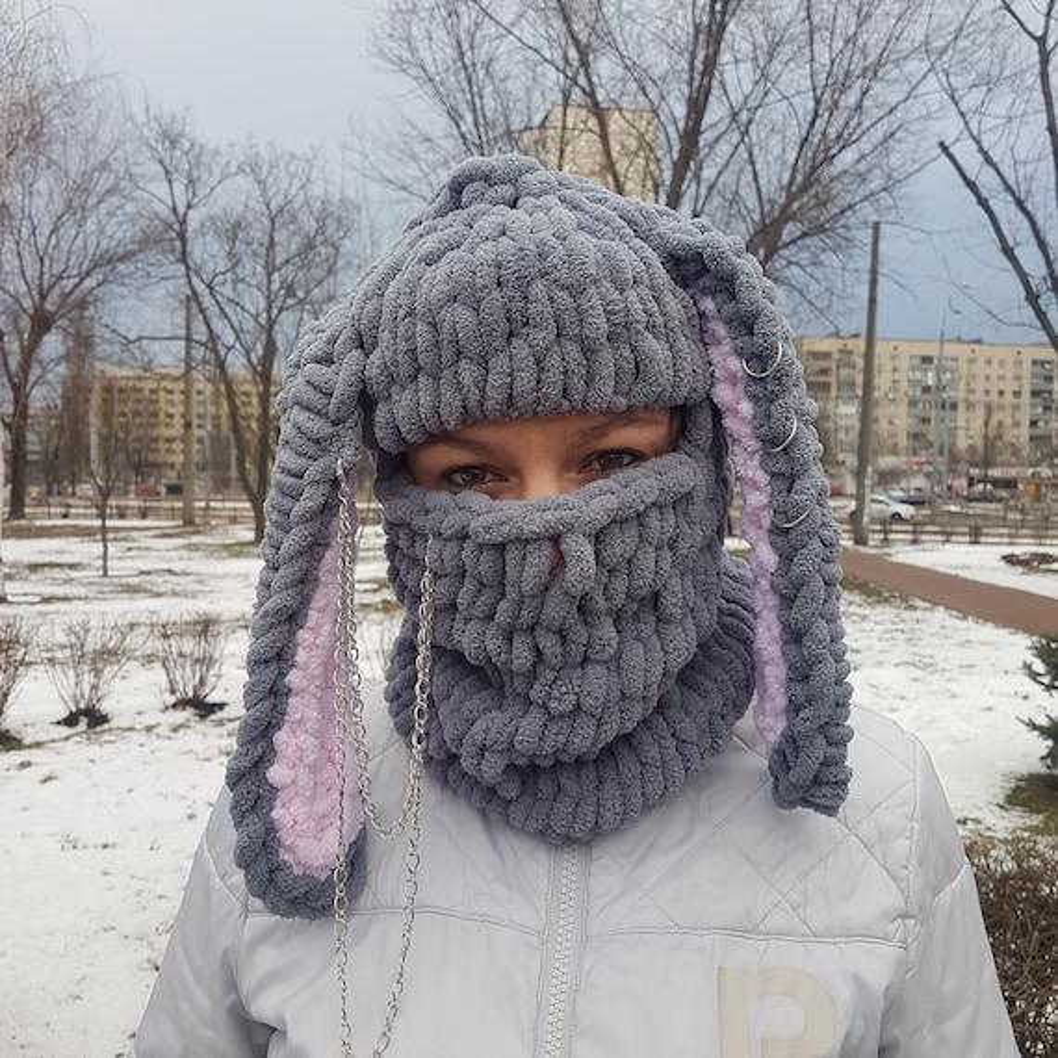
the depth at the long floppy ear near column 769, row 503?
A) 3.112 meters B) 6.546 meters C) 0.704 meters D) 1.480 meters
C) 0.704 meters
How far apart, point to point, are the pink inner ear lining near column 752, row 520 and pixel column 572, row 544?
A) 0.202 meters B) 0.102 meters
B) 0.102 meters
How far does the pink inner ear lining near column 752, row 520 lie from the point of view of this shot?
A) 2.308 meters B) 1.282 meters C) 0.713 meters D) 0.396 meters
C) 0.713 meters
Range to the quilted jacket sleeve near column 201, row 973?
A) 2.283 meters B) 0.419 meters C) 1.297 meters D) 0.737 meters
D) 0.737 meters
